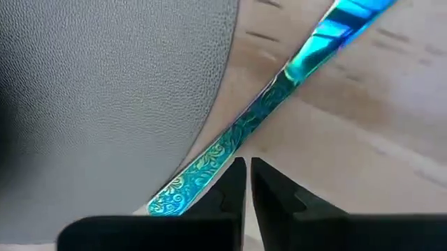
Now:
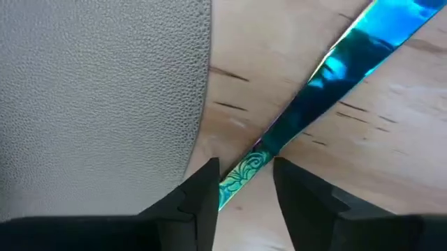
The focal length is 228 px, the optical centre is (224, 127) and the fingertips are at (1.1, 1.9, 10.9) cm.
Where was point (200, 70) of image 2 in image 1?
out of view
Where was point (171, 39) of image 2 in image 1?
out of view
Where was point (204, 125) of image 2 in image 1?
[234, 59]
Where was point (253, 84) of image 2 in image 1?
[285, 12]
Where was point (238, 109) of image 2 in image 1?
[268, 39]
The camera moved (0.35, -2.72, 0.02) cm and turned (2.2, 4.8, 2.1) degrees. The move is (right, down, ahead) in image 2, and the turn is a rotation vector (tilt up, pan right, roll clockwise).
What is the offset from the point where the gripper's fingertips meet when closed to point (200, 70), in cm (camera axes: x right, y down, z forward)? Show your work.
Same point in image 1: out of view, so can't triangulate
Depth ≈ 9.7 cm
Right of the camera = (x - centre x) * depth / focal length = (200 - 224) * 9.7 / 228 = -1.0 cm
Down from the camera = (y - centre y) * depth / focal length = (70 - 127) * 9.7 / 228 = -2.4 cm
Offset = (right, down, depth) - fingertips = (-1.0, -2.4, 9.7) - (1.1, 1.9, 10.9) = (-2.1, -4.3, -1.2) cm
Would the fingertips close on that exact spot? no
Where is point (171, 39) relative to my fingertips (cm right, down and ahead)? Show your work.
Same point in image 1: out of view, so can't triangulate
Depth ≈ 9.4 cm
Right of the camera = (x - centre x) * depth / focal length = (171 - 224) * 9.4 / 228 = -2.2 cm
Down from the camera = (y - centre y) * depth / focal length = (39 - 127) * 9.4 / 228 = -3.6 cm
Offset = (right, down, depth) - fingertips = (-2.2, -3.6, 9.4) - (1.1, 1.9, 10.9) = (-3.3, -5.5, -1.5) cm
Would the fingertips close on that exact spot? no
